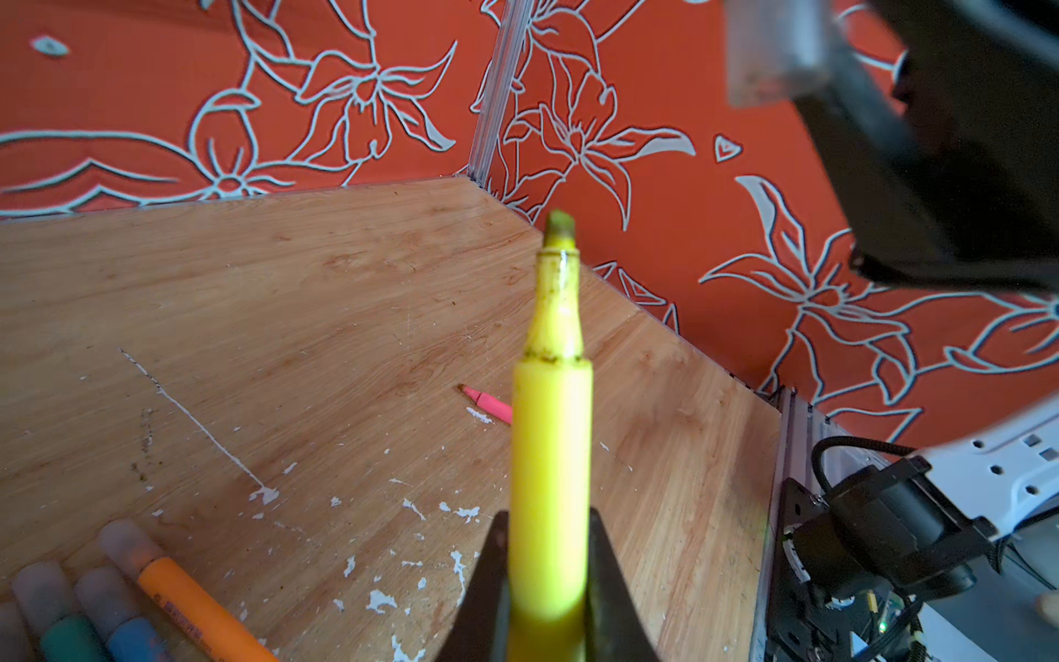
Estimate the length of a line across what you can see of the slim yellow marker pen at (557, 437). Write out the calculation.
True span ≈ 1.4 cm
Opposite edges: (512, 436), (590, 438)
Span in the image = √((590 - 512)² + (438 - 436)²) = 78 px
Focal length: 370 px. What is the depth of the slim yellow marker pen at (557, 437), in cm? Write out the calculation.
Depth = focal length × true span / span in the image = 370 × 1.4 / 78 = 6.6 cm
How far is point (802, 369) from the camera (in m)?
0.613
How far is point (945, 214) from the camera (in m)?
0.074
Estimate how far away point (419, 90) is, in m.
0.631
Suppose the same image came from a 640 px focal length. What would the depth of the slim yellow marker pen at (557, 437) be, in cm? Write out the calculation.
Depth = focal length × true span / span in the image = 640 × 1.4 / 78 = 11.5 cm
